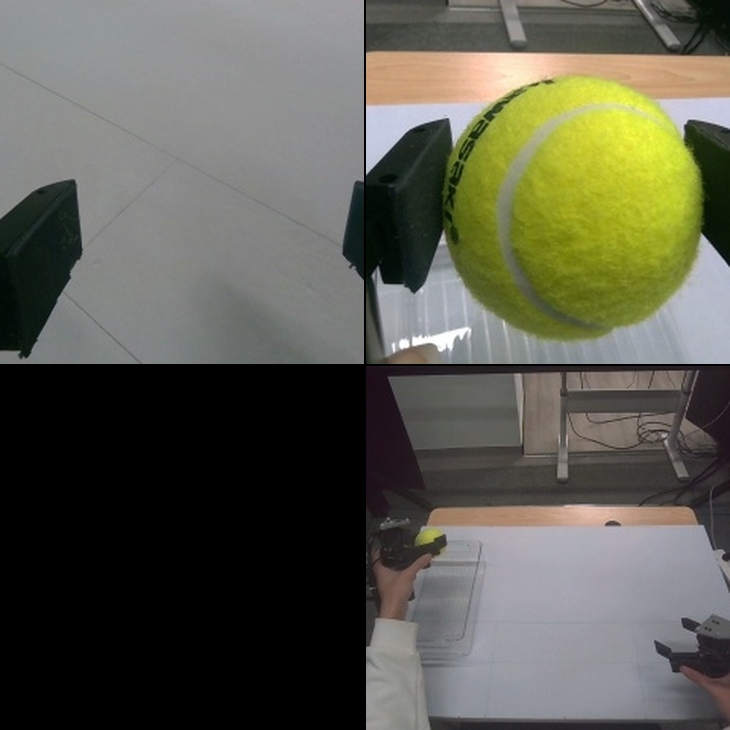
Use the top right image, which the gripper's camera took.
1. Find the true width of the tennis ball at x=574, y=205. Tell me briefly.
Roughly 5.5 cm.
